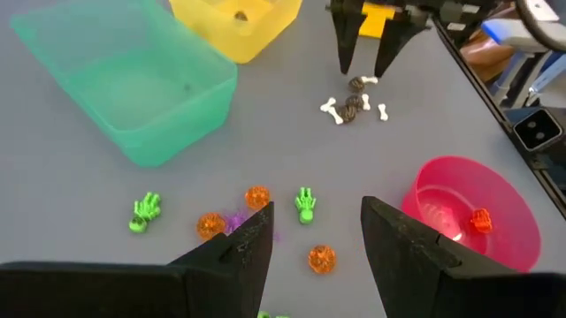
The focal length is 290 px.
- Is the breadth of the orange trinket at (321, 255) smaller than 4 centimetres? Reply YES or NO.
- YES
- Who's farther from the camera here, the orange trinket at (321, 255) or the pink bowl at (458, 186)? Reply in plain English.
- The pink bowl is deeper.
